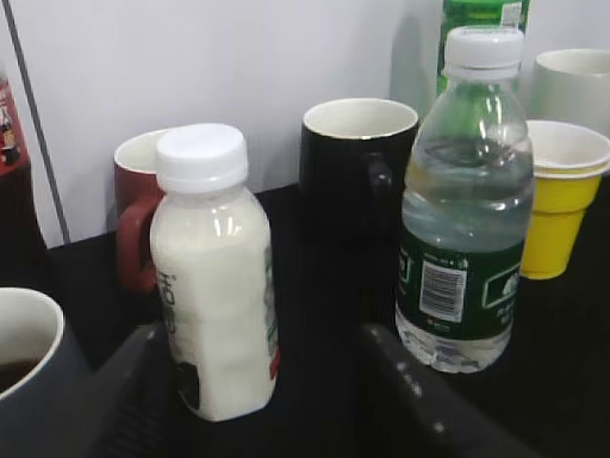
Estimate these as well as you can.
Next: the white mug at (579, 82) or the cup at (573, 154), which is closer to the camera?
The cup.
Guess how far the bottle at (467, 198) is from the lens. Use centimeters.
Around 26.7 cm.
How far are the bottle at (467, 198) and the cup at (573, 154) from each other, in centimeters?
Around 13.8 cm.
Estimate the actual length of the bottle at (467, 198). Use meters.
Around 0.171 m.
